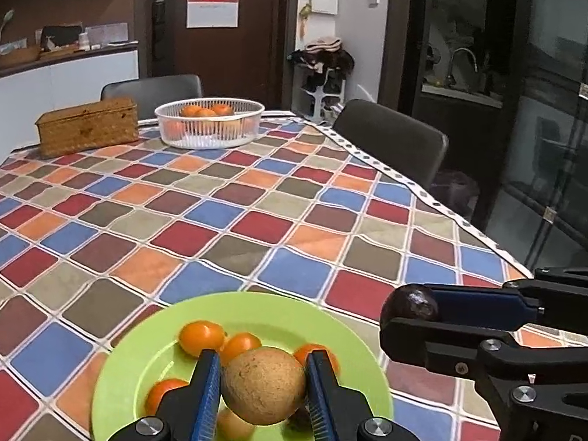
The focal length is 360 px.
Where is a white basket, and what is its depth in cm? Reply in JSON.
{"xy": [219, 131], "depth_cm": 74.1}
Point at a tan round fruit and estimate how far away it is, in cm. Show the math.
Position in the image: (265, 381)
Opposite edges: (235, 413), (292, 356)
Apparent size = √((292 - 235)² + (413 - 356)²) = 81 px
Actual size ≈ 2.7 cm
Depth = focal length · actual size / apparent size = 360 · 2.7 / 81 = 12.0 cm
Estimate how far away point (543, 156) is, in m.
0.99
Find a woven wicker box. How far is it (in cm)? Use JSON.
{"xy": [99, 124], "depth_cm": 73.6}
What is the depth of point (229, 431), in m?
0.22
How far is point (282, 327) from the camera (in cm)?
30.8
